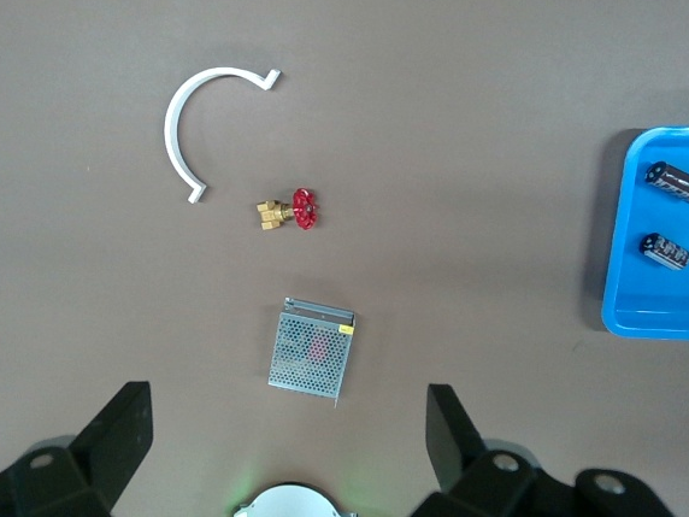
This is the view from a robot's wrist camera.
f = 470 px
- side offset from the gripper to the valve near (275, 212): left 4.5 centimeters
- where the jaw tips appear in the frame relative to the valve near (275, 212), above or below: below
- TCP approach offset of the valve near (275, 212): 44.1 centimeters
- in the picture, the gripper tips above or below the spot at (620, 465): above
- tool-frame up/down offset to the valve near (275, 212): up 5.0 centimeters
